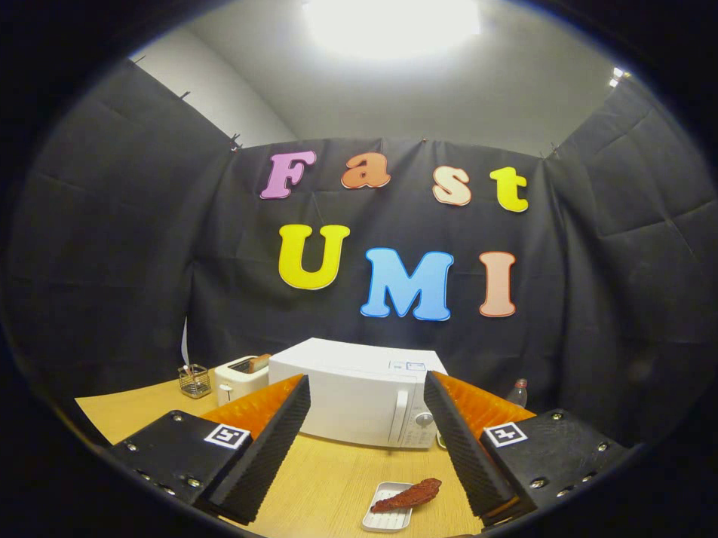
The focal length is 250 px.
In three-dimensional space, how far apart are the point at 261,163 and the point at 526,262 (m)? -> 1.415
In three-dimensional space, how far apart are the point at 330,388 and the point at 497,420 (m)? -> 0.447
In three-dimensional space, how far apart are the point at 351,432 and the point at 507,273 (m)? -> 0.846
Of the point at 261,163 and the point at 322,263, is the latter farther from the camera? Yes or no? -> no
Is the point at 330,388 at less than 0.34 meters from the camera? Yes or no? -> no
